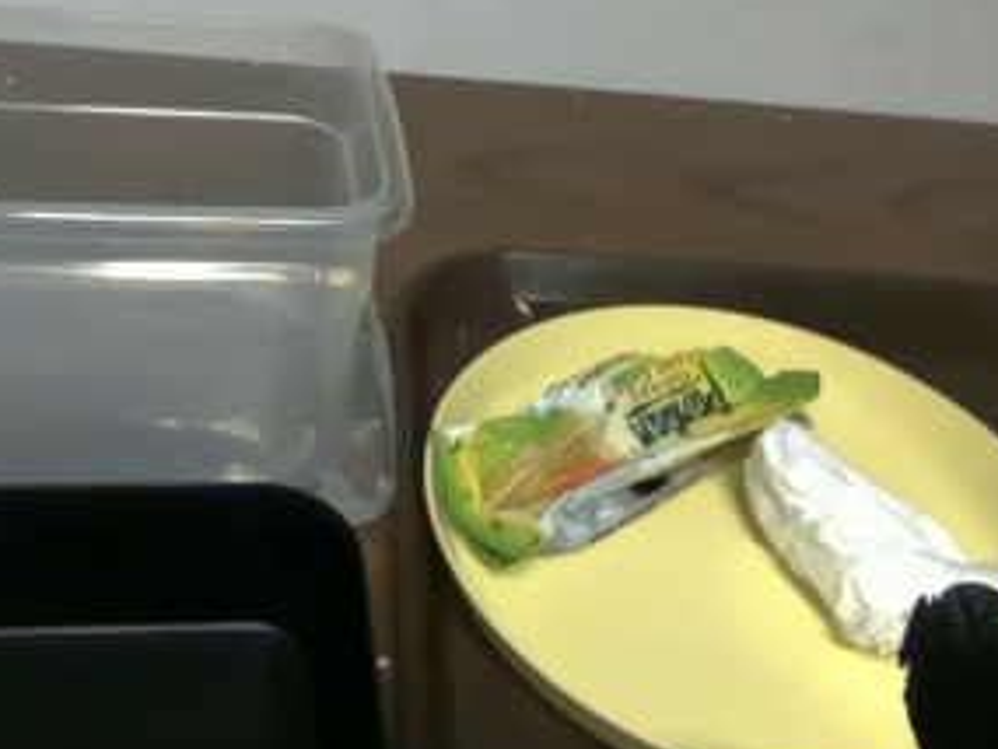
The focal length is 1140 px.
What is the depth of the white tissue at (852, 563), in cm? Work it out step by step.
Physical size ≈ 3.7 cm
Opposite edges: (824, 604), (899, 499)
Size in the image = √((899 - 824)² + (604 - 499)²) = 129 px
Distance from the camera = focal length × physical size / size in the image = 1140 × 3.7 / 129 = 32.7 cm
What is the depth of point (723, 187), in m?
0.528
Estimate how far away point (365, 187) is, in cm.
31.5
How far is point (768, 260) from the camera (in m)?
0.476
